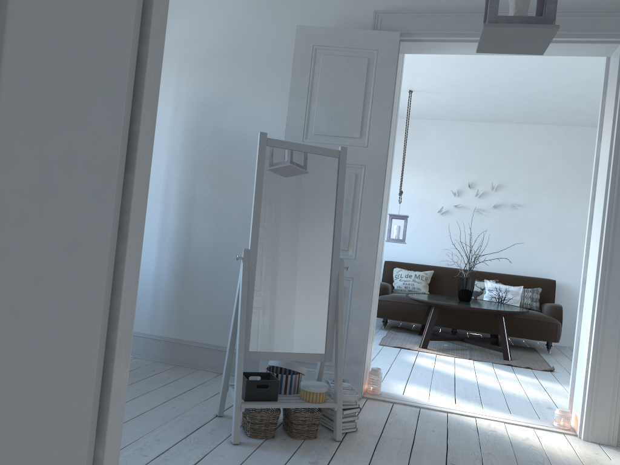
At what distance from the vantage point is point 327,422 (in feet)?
9.27

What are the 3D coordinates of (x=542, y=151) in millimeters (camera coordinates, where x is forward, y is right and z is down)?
(6951, 3007, -1174)

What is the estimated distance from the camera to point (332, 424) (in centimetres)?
278

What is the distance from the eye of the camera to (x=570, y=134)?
6.87 meters

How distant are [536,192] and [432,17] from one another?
4.25 meters

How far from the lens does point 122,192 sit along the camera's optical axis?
795 millimetres

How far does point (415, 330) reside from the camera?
22.1 ft

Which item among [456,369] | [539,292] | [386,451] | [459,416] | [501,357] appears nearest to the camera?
[386,451]

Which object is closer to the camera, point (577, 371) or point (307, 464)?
point (307, 464)

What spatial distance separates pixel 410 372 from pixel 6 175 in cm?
414

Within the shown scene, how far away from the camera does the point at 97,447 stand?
2.65ft

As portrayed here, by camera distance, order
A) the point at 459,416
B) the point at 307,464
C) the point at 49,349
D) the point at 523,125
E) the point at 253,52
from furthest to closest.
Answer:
the point at 523,125
the point at 253,52
the point at 459,416
the point at 307,464
the point at 49,349

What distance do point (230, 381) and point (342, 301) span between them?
1167 millimetres

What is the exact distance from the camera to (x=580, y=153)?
6.83 meters

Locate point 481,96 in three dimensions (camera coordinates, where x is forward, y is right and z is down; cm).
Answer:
(607, 194, -165)

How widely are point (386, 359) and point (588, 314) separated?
197 cm

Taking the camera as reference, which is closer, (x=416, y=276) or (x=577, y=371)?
(x=577, y=371)

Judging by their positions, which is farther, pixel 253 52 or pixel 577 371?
pixel 253 52

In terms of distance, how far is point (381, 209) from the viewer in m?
3.47

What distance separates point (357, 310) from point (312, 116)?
50.2 inches

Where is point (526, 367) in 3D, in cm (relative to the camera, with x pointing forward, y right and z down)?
(507, 204, 118)

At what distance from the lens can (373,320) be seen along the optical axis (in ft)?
11.9

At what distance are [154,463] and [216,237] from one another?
72.4 inches
